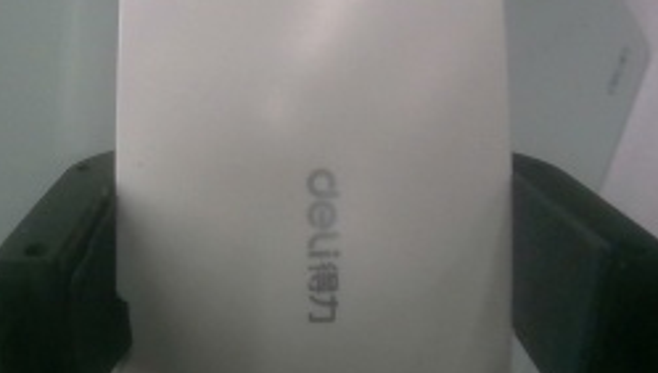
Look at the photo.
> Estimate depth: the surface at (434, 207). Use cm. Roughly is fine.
approximately 9 centimetres
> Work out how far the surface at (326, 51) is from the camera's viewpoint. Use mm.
approximately 84 millimetres
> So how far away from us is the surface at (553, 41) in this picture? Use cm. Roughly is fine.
approximately 19 centimetres
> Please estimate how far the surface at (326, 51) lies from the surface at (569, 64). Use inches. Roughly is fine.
approximately 6 inches
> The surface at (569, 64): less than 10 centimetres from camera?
no
